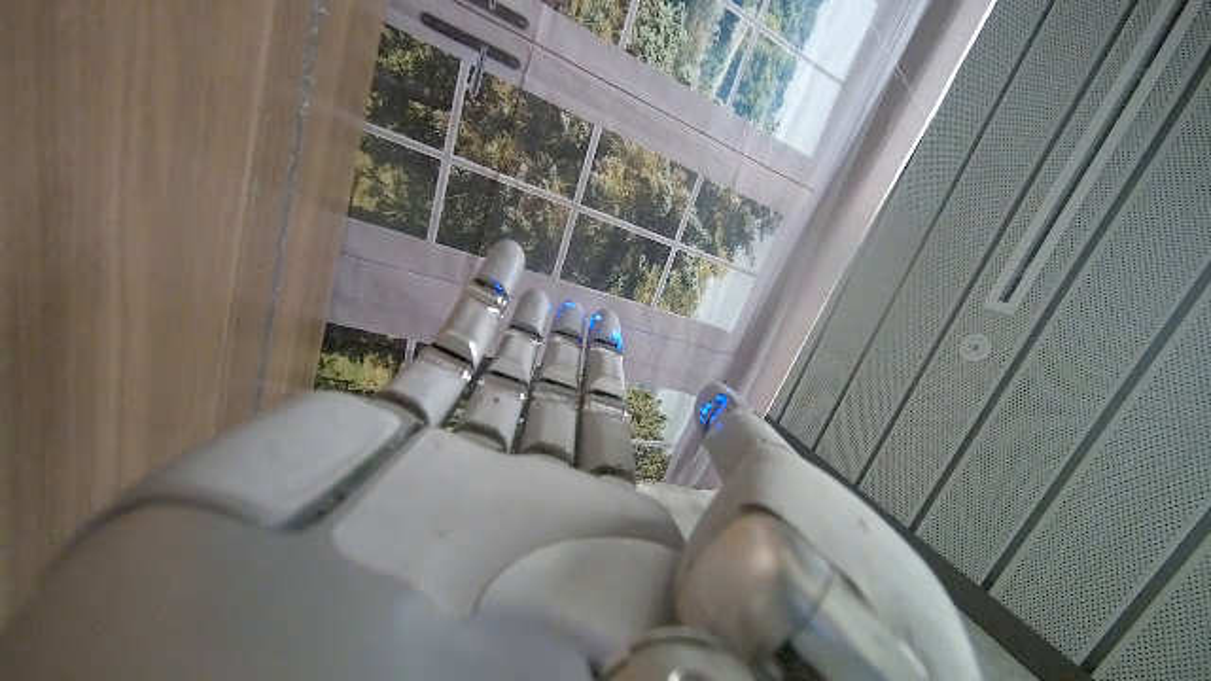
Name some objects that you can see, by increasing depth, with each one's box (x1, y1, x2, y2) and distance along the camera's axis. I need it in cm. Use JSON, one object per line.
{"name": "grey perforated metal panel", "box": [817, 0, 1133, 480], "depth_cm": 117.6}
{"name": "grey perforated metal panel", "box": [861, 0, 1211, 524], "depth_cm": 121.4}
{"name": "grey perforated metal panel", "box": [781, 0, 1050, 445], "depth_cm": 139.7}

